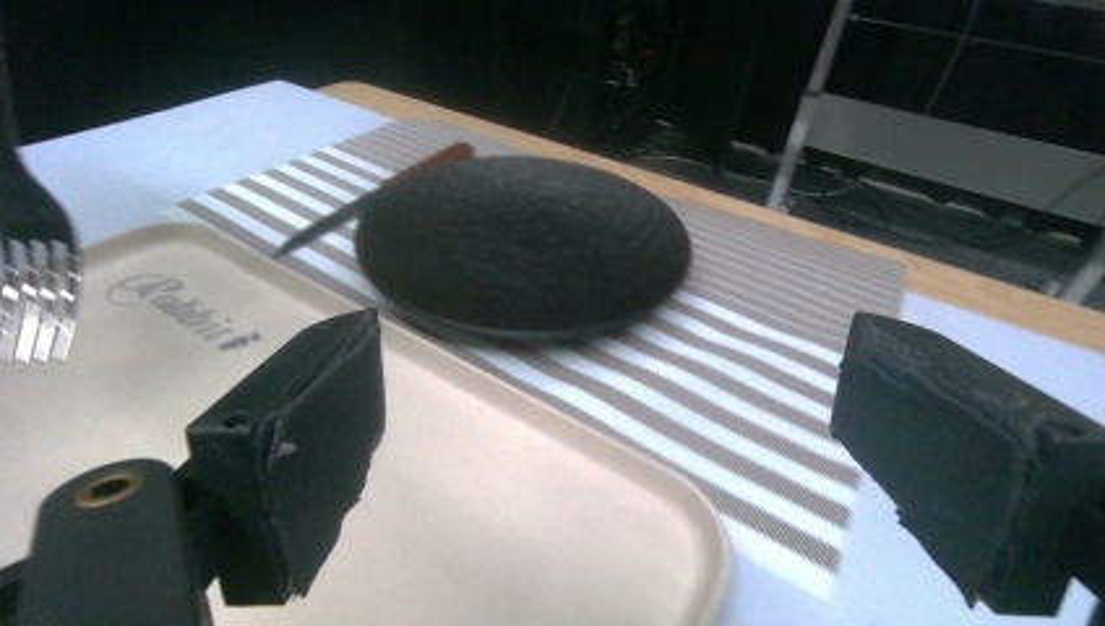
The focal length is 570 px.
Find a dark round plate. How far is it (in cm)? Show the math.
Position in the image: (519, 246)
Edge pixels: (358, 247), (689, 247)
Size in the image = 689 - 358 = 331 px
Actual size ≈ 20.1 cm
Depth = focal length · actual size / size in the image = 570 · 20.1 / 331 = 34.6 cm
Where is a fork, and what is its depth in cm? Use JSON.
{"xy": [40, 262], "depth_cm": 20.5}
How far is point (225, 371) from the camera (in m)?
0.274
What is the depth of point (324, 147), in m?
0.486
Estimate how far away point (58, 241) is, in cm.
20.5
